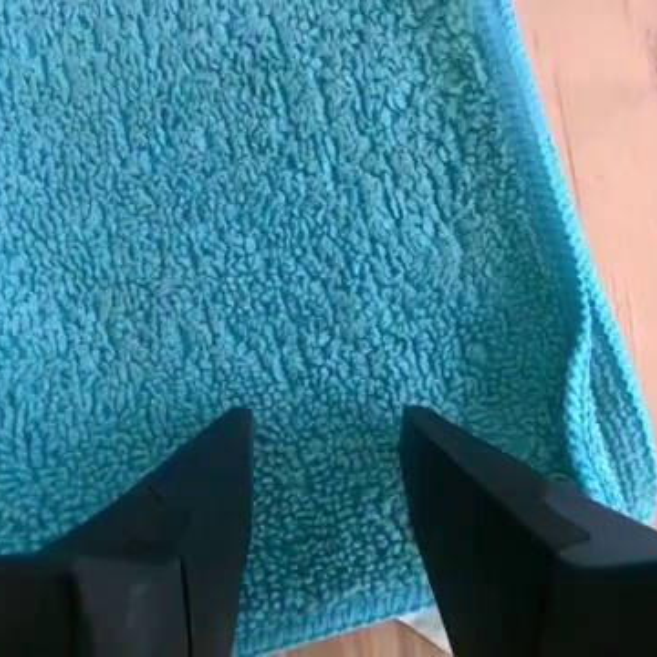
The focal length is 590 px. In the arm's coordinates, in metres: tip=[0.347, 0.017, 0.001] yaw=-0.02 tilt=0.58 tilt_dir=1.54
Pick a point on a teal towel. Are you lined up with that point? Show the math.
Teal towel: at (198, 207)
Where the gripper would land: (324, 433)
Gap right in the picture ~ -0.026 m
Gap up in the picture ~ 0.046 m
Picture right, in the arm's axes = (cos(yaw), sin(yaw)) = (cos(-0.02), sin(-0.02)) = (1.000, -0.020)
Picture up, in the arm's axes = (-sin(yaw), cos(yaw)) = (0.020, 1.000)
Move = gap right * picture right + gap up * picture up = -0.026 * (1.000, -0.020) + 0.046 * (0.020, 1.000) = (-0.025, 0.047) m
Goal = tip + move = (0.347, 0.017) + (-0.025, 0.047) = (0.322, 0.064) m
Distance to move = sqrt((-0.025)**2 + 0.047**2) = 0.053 m
Lined up (within 0.02 m)? 0.053 >= 0.02, so no
